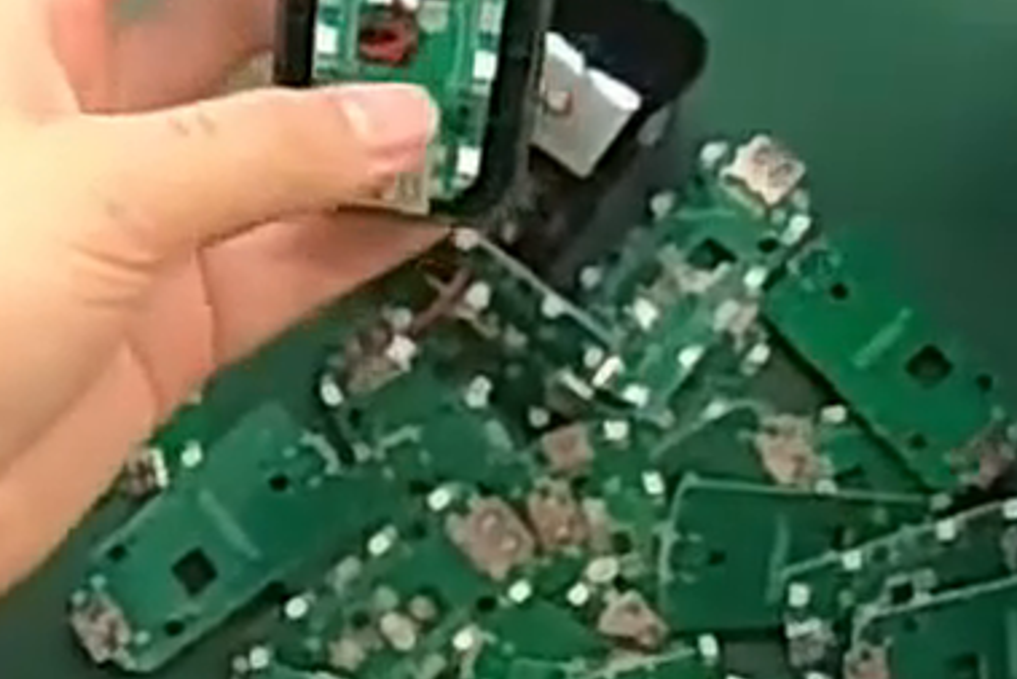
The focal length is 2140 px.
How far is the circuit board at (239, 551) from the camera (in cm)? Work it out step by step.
Endpoints: (92, 661), (331, 446)
Real span ~ 6.7 cm
Apparent span = sqrt((331 - 92)**2 + (661 - 446)**2) = 321 px
Distance = focal length * real span / apparent span = 2140 * 6.7 / 321 = 44.7 cm
